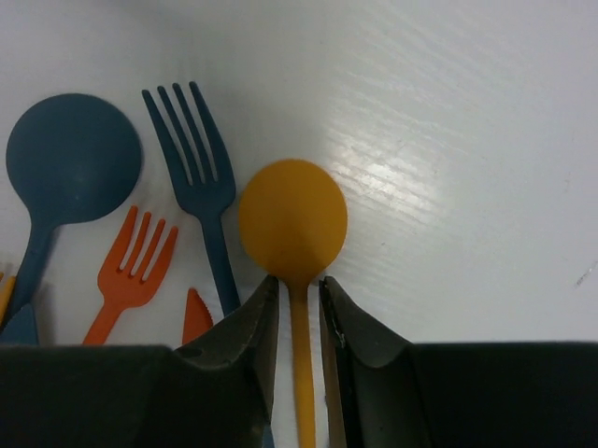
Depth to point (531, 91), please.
5.3 inches
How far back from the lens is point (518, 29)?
5.0 inches
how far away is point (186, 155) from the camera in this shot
5.1 inches
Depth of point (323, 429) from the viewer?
6.9 inches
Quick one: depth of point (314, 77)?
5.0 inches
